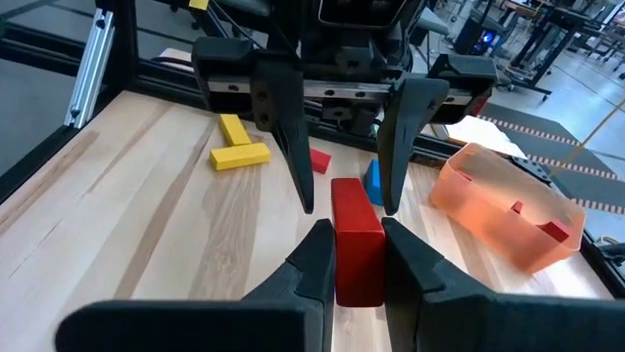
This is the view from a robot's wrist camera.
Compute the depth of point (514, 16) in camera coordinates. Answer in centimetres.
422.5 cm.

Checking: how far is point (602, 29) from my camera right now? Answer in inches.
158.5 in.

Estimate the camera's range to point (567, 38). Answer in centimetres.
398.4 cm.

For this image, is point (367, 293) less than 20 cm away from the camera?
Yes.

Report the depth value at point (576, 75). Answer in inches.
198.7 in.

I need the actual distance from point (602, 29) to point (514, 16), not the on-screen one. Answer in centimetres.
104.0 cm.

